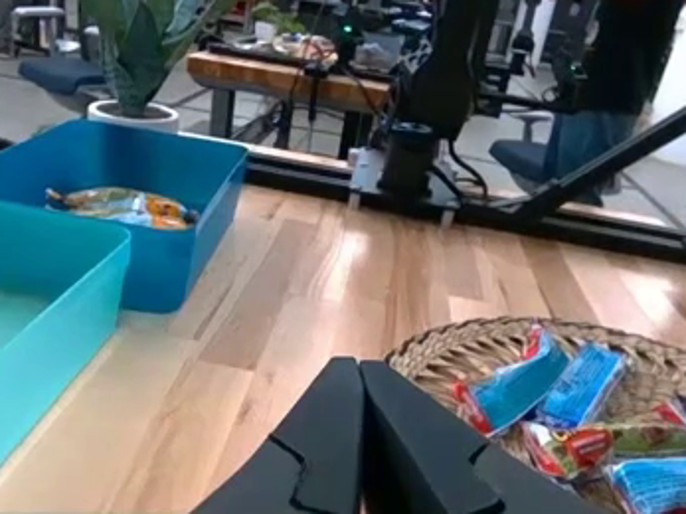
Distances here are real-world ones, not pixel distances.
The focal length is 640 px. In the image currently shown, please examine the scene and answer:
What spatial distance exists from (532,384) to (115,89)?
0.517m

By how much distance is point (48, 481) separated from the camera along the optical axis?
0.291 metres

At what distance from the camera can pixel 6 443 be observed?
29.6 cm

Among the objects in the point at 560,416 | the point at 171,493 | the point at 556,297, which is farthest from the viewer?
the point at 556,297

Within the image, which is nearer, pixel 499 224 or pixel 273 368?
pixel 273 368

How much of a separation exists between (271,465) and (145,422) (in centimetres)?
30.5

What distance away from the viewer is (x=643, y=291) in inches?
25.97

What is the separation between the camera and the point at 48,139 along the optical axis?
1.905 feet

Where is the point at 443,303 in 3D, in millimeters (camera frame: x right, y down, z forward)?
(85, 40, 553)

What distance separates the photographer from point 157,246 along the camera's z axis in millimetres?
429

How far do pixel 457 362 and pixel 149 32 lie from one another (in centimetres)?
45.3

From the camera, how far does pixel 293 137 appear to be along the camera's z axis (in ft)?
6.887

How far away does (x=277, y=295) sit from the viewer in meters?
0.515

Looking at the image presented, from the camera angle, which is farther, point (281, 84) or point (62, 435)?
point (281, 84)

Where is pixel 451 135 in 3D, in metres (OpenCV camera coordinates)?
(0.117, -0.132, 0.709)

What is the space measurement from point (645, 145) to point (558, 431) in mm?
488

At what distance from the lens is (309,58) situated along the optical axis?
1737mm
